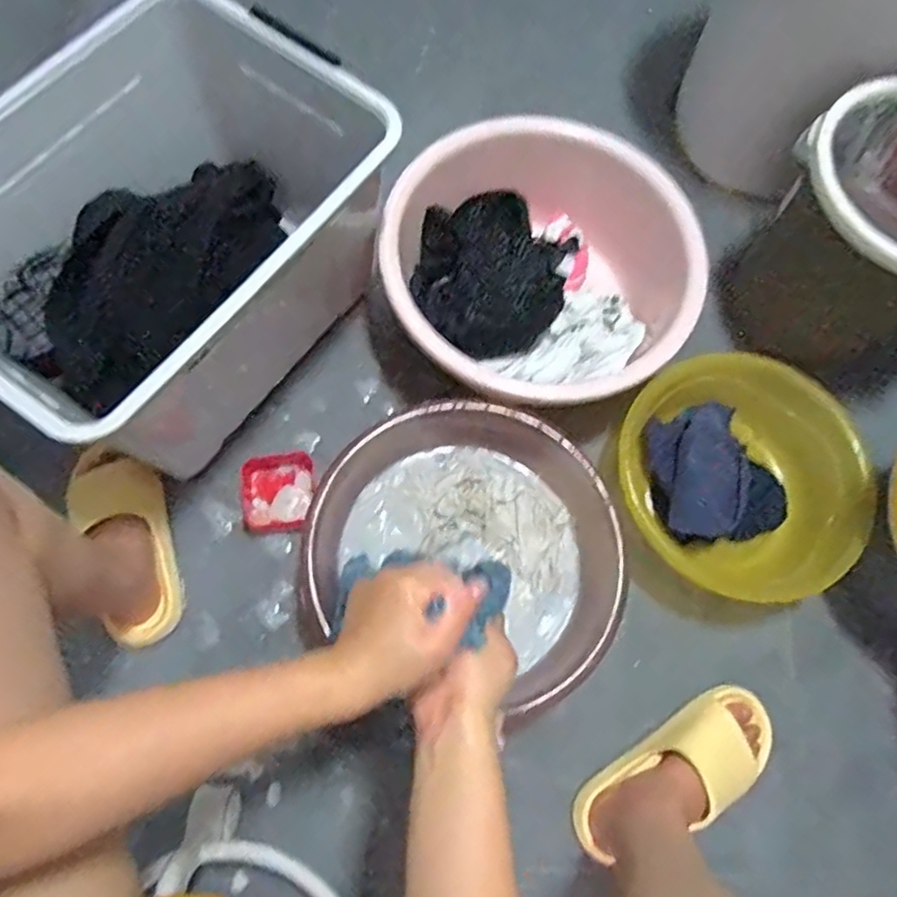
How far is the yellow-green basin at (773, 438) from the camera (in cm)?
79.9
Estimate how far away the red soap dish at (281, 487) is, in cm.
81.2
